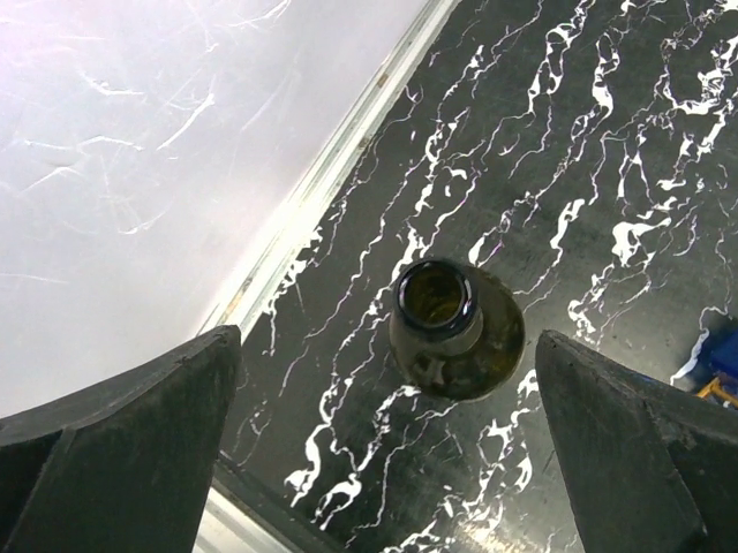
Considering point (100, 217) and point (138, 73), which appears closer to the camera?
point (138, 73)

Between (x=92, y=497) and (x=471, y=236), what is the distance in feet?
1.339

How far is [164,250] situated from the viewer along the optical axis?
438 millimetres

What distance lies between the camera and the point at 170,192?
1.339ft

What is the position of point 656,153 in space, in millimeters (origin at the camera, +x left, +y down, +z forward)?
(-258, -110, 433)

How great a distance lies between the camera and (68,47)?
11.30 inches

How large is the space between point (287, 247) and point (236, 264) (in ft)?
0.230

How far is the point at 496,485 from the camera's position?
1.335 feet

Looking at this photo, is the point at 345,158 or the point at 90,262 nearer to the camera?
the point at 90,262

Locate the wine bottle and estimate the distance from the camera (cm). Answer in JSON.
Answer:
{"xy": [456, 333], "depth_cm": 16.2}

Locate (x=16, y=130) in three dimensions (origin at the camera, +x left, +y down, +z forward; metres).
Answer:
(0.197, -0.082, 0.288)

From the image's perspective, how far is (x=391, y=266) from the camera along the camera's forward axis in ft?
1.539

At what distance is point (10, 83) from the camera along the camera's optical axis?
273 millimetres

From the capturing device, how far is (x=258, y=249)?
538mm

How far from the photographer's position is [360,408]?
17.63 inches

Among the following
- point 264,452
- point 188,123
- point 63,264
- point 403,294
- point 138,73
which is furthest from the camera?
point 264,452

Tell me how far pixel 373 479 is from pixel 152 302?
0.253m

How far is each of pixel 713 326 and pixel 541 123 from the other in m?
0.232
